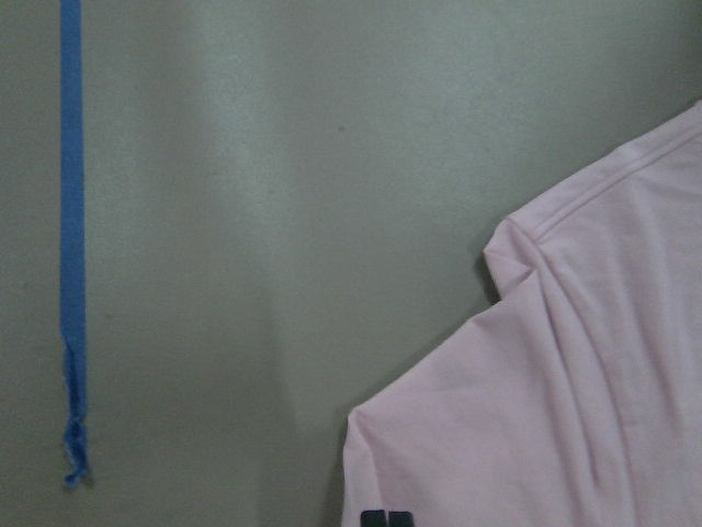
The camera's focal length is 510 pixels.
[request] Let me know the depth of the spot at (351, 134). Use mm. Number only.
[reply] 243
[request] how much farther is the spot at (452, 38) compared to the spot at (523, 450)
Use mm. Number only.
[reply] 49
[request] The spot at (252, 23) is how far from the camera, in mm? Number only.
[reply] 253
